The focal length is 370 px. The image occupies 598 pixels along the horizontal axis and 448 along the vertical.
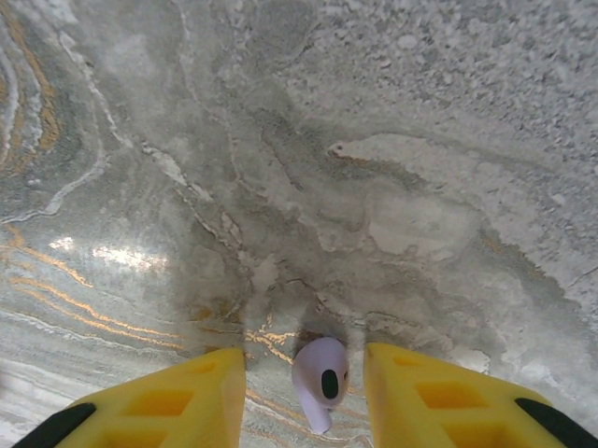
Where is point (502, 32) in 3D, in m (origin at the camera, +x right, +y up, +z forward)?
(0.038, 0.036, 0.068)

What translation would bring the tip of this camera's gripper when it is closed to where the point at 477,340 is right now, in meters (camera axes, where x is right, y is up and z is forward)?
(0.045, 0.005, 0.002)

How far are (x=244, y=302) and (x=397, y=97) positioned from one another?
58 mm

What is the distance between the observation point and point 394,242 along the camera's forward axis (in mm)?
84

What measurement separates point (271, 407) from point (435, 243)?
65 mm

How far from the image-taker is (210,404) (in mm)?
64

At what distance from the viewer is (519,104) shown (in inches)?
2.85

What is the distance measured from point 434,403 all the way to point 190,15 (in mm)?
88

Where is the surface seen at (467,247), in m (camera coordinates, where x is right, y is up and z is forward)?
(0.039, -0.005, 0.085)

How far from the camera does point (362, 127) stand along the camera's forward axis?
0.07 meters

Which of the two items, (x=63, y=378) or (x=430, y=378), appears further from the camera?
(x=63, y=378)

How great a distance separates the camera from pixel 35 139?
0.07 m

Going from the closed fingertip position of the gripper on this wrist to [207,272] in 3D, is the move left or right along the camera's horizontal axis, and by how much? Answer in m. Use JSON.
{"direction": "left", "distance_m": 0.023}

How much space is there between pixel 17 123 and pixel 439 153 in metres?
0.09

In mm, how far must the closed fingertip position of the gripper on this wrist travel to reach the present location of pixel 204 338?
26

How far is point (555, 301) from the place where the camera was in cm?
9.1

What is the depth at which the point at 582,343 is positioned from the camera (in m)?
0.10

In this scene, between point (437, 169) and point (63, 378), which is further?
point (63, 378)

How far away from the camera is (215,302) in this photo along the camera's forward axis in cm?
8.9

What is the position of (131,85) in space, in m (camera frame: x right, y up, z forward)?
(-0.033, 0.027, 0.070)

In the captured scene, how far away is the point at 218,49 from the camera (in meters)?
0.07

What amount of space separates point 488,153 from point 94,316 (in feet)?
0.33
